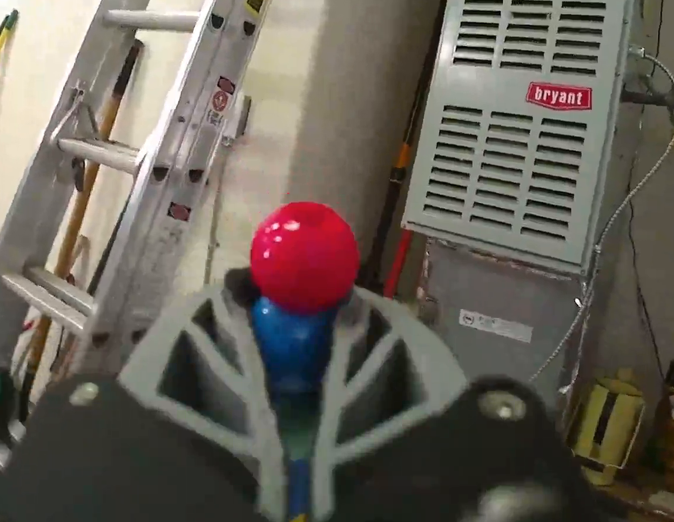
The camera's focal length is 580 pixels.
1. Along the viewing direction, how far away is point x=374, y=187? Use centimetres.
around 162.0 cm
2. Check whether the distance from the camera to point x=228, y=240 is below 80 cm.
no
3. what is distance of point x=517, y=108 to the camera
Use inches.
around 41.1 in
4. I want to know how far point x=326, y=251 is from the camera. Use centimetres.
around 10.3 cm
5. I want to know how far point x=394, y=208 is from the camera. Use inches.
around 64.0 in
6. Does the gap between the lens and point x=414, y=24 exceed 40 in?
yes
